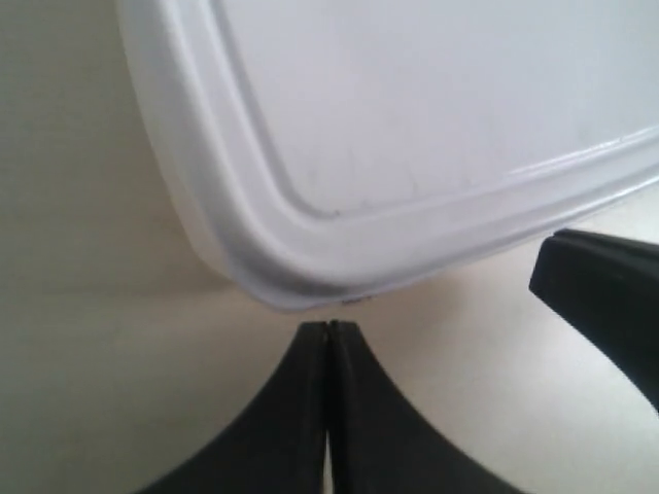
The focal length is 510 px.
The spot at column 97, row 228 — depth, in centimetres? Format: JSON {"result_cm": 14.4}
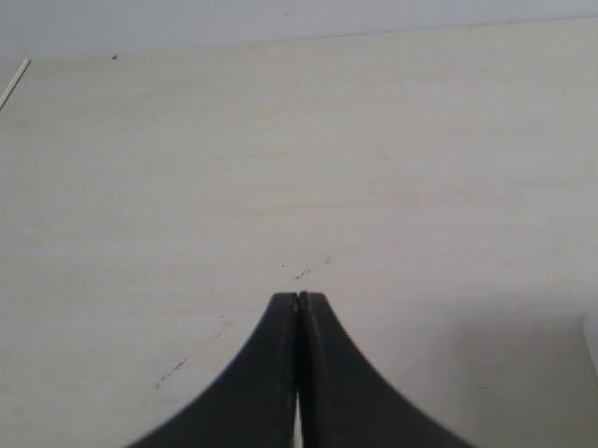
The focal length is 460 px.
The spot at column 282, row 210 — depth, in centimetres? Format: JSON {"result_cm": 42.0}
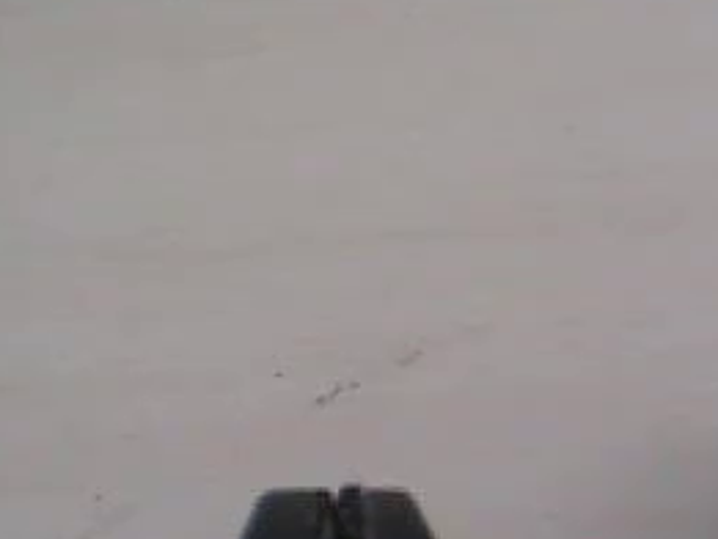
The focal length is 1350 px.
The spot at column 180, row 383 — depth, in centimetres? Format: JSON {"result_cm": 38.7}
